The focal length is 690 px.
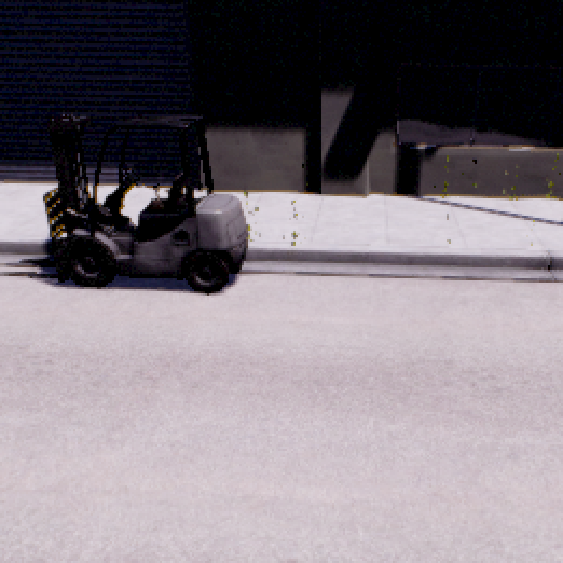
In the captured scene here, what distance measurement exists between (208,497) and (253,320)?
12.4ft

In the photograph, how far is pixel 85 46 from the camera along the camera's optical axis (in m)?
14.7

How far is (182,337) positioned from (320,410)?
246 cm

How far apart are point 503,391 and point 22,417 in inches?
193

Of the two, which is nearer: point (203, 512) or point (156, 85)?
point (203, 512)

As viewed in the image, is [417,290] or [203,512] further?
[417,290]

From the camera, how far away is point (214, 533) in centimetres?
506

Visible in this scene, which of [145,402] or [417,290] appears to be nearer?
[145,402]

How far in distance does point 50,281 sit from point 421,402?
6170 millimetres

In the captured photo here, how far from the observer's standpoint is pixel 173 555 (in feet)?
15.9

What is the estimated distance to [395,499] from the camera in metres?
5.40

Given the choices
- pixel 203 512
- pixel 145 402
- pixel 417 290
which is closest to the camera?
pixel 203 512

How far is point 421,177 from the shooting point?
567 inches

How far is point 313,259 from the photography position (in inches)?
436

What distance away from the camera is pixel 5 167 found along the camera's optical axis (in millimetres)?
15677

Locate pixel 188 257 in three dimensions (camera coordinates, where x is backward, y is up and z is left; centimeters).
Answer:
(-1019, 24, 129)

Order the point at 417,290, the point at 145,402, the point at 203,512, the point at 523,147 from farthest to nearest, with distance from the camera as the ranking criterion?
the point at 523,147, the point at 417,290, the point at 145,402, the point at 203,512

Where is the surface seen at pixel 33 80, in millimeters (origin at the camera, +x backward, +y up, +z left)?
(-15034, 3773, 4854)

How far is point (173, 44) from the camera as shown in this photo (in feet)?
47.5

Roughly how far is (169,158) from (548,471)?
11292 millimetres

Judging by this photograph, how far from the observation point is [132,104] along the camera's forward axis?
14931 mm

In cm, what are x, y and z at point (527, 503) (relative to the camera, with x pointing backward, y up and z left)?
(-529, -183, -202)

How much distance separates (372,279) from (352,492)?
5.38 meters
